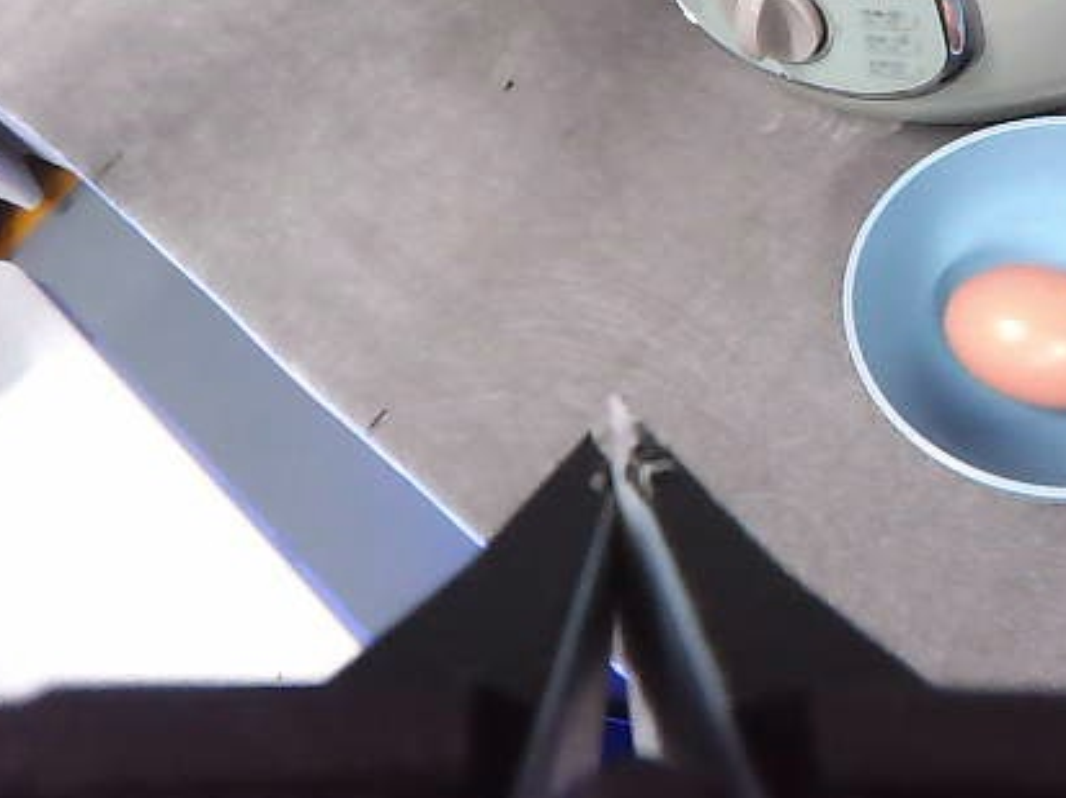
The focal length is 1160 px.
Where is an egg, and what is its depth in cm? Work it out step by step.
Position in the image: (1044, 334)
Edge pixels: (1026, 404), (1063, 272)
Size in pixels = sqrt((1063 - 1026)^2 + (404 - 272)^2) = 137 px
Physical size: about 4.2 cm
Distance = focal length * physical size / size in pixels = 1160 * 4.2 / 137 = 35.6 cm
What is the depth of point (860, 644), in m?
0.09
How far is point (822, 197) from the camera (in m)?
0.44
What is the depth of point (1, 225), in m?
1.65
